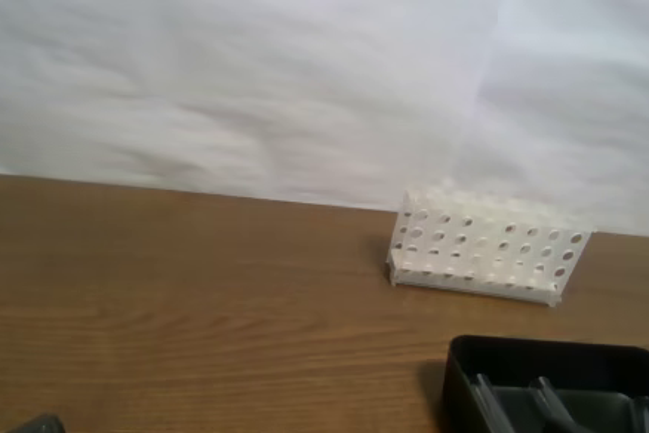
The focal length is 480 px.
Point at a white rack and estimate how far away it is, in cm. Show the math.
Location: (477, 243)
Opposite edges: (394, 232), (578, 258)
Apparent size = √((578 - 394)² + (258 - 232)²) = 186 px
Physical size ≈ 18.9 cm
Depth = focal length × physical size / apparent size = 480 × 18.9 / 186 = 48.8 cm
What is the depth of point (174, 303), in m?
0.416
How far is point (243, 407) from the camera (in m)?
0.329
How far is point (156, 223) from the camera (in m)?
0.538
